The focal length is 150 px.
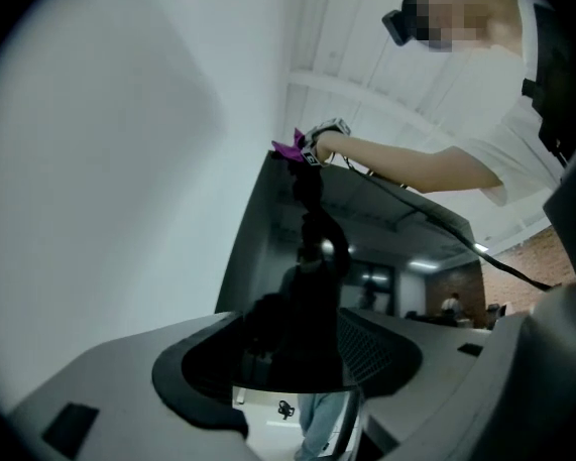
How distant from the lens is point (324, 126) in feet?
1.255

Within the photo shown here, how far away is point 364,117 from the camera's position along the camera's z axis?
132.9cm

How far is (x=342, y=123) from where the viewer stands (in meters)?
0.371

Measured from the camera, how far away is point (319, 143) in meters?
0.389

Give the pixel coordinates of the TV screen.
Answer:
(266, 250)

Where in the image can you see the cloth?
[291,147]

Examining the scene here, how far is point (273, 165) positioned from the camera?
531 mm

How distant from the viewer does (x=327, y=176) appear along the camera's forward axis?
0.543m

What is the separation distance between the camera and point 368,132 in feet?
4.822
